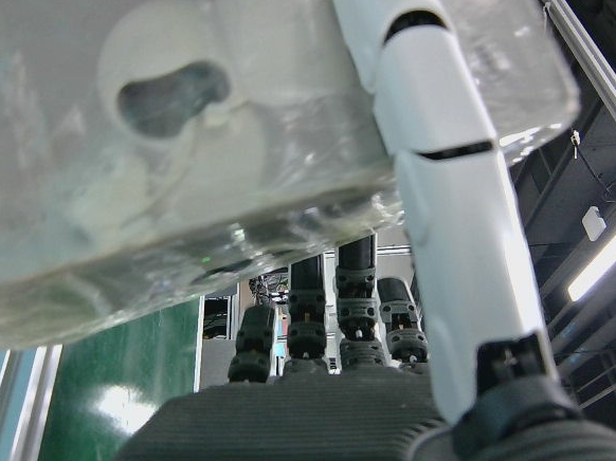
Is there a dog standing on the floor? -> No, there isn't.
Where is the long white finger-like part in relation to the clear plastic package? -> The long white part is next to the clear plastic package, on its right side.
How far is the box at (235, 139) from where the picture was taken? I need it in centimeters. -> Around 18 centimetres.
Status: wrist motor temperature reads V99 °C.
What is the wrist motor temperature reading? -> V99 °C
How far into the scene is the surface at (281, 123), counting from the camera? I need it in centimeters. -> Around 17 centimetres.
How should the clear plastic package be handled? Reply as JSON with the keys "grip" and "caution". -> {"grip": "hold it gently by its sides", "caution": "avoid squeezing hard, as the plastic may bend or slip"}
